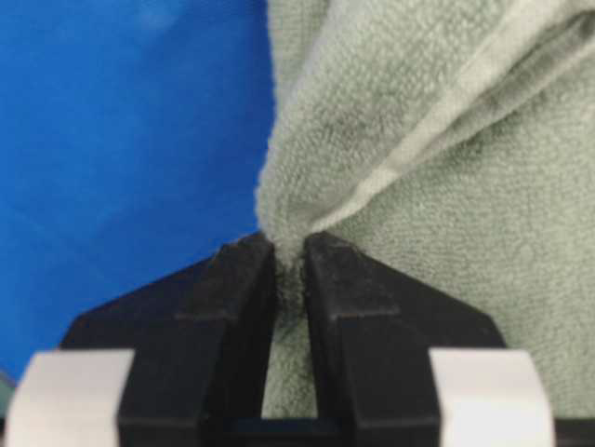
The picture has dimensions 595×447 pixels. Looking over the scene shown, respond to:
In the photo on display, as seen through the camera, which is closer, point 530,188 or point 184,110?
point 530,188

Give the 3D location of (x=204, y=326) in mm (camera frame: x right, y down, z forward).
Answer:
(-13, 16, 91)

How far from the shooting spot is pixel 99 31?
222mm

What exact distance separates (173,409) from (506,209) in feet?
0.379

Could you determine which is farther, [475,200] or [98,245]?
[98,245]

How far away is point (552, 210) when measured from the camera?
0.159 meters

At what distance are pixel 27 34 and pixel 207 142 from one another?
8.4 cm

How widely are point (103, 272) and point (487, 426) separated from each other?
0.240m

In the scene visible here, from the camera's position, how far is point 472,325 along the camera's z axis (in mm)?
93

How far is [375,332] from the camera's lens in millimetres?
91

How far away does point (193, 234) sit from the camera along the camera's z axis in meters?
0.254

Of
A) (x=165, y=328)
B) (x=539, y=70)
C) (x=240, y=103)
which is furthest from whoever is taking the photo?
(x=240, y=103)

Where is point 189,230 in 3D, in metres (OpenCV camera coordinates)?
(-0.042, 0.005, 0.253)

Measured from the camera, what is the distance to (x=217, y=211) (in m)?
0.244

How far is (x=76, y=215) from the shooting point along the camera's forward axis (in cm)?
27.1

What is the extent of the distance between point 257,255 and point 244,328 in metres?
0.033

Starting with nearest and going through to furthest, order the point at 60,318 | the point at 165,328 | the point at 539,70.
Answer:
the point at 165,328
the point at 539,70
the point at 60,318

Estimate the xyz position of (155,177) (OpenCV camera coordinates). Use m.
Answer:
(-0.054, -0.018, 0.246)

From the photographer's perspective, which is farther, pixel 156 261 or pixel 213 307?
pixel 156 261

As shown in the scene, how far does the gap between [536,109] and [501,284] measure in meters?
0.048

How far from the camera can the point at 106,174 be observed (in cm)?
25.4

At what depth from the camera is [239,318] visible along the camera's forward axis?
0.308 ft

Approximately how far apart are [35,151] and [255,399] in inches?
7.25
